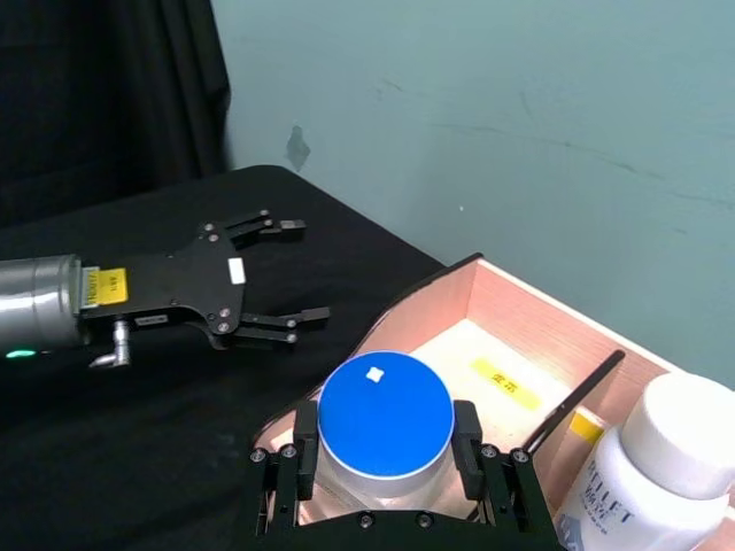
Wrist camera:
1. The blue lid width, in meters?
0.045
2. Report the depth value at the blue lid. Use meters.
0.152
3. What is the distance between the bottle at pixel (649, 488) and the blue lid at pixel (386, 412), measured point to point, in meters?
0.096
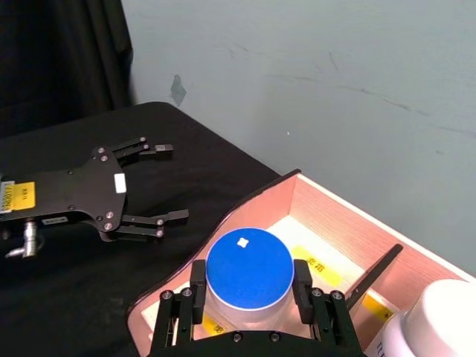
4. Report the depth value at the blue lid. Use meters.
0.151
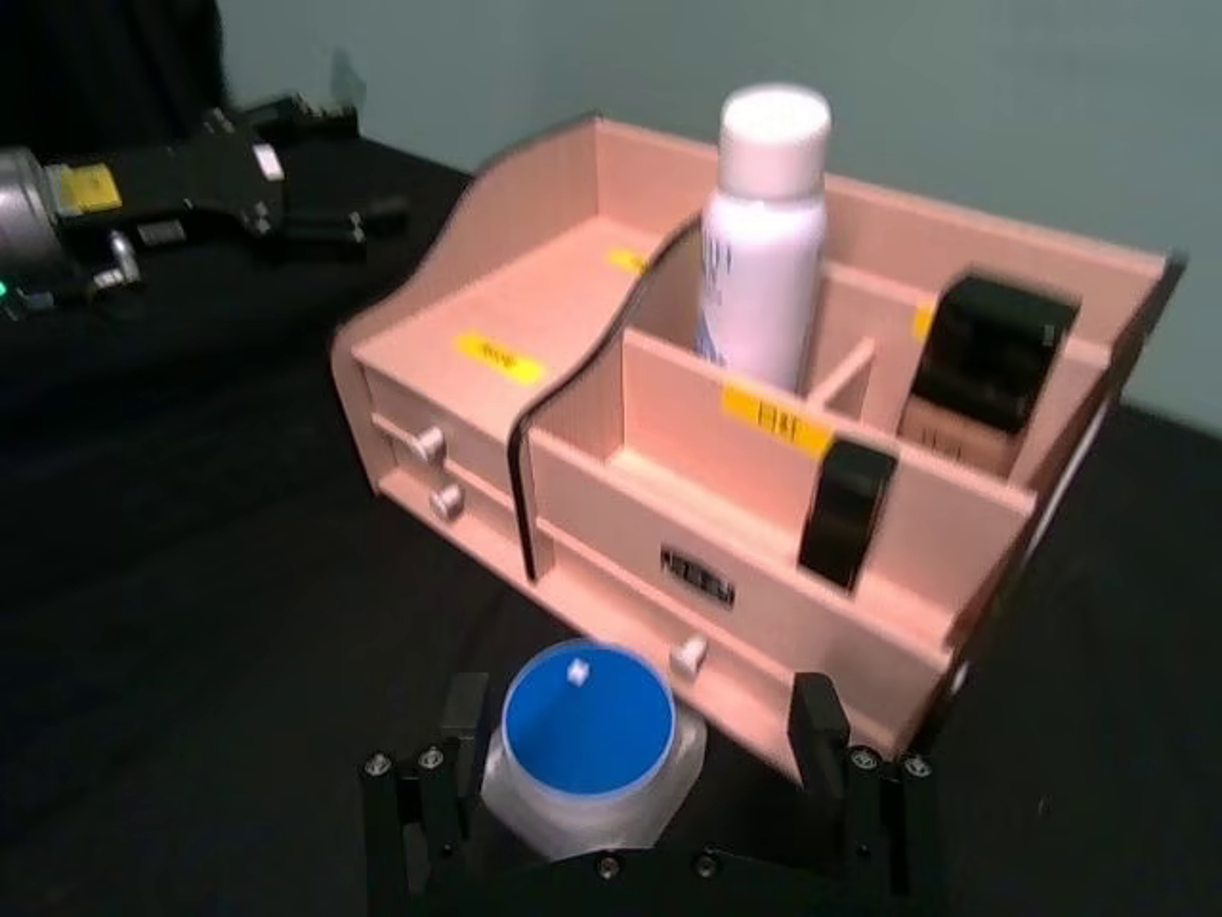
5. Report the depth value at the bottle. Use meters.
0.246
